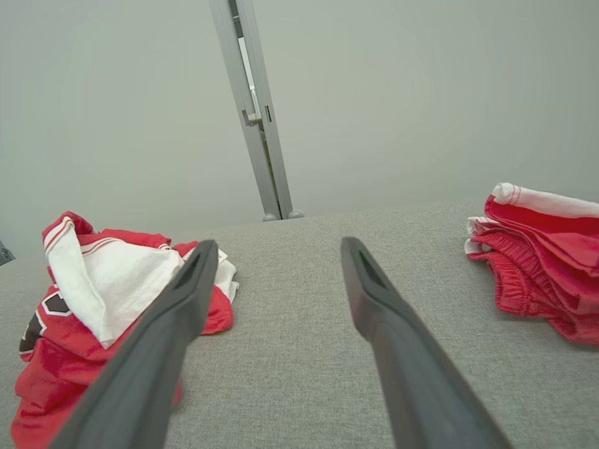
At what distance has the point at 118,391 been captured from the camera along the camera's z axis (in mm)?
56

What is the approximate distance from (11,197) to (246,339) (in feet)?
3.530

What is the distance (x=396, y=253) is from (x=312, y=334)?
14.3cm

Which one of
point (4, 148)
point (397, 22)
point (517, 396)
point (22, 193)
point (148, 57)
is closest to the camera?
point (517, 396)

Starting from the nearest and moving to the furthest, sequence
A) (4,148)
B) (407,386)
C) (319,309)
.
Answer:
(407,386), (319,309), (4,148)

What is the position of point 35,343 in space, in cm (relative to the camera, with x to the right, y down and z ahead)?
(-22.4, 10.2, 23.4)

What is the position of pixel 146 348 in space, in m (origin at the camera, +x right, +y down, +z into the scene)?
(-0.034, 0.028, 0.065)

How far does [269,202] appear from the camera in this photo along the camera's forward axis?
80.4cm

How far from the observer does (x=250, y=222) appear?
0.833m

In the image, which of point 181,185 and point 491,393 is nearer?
point 491,393

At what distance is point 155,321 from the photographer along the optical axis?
0.237ft

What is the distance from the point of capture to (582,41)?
578mm

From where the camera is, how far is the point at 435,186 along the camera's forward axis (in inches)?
29.06

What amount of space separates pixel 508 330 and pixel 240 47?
661 mm

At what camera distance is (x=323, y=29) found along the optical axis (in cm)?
60.0

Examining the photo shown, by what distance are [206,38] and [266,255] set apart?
0.512 m

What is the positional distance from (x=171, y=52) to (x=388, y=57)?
17.85 inches

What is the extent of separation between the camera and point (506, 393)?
0.684 feet

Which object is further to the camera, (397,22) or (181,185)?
(181,185)

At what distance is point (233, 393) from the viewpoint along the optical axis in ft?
0.754

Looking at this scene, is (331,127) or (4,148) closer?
(331,127)

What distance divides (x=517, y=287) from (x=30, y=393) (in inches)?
15.25

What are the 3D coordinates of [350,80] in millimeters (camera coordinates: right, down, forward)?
(105, -295, 642)
